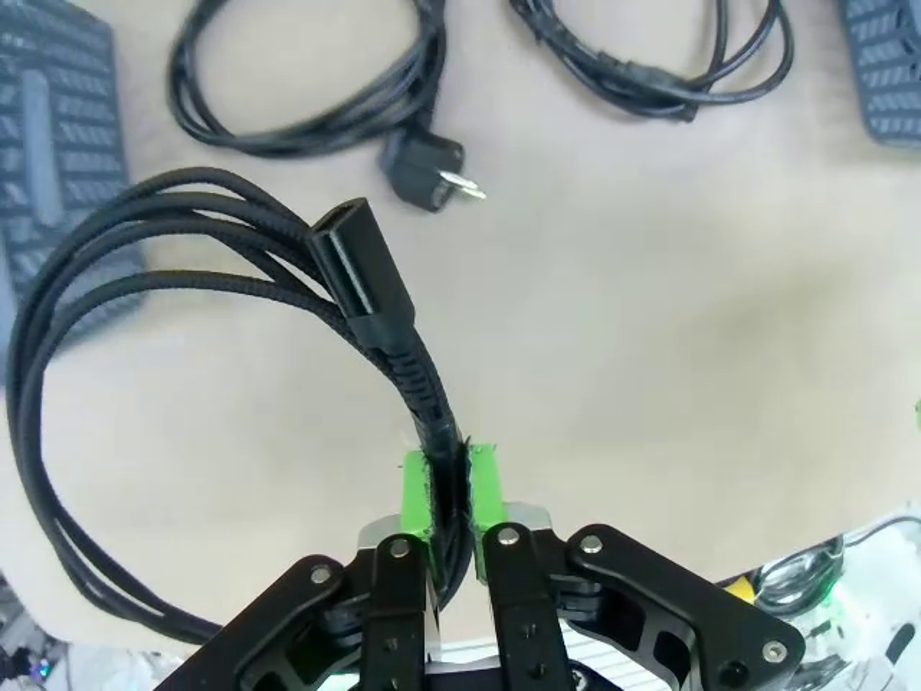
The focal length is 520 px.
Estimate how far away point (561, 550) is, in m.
0.105
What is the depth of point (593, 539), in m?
0.104
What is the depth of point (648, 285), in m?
0.284
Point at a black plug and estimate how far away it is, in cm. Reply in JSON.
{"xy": [423, 164], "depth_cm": 23.6}
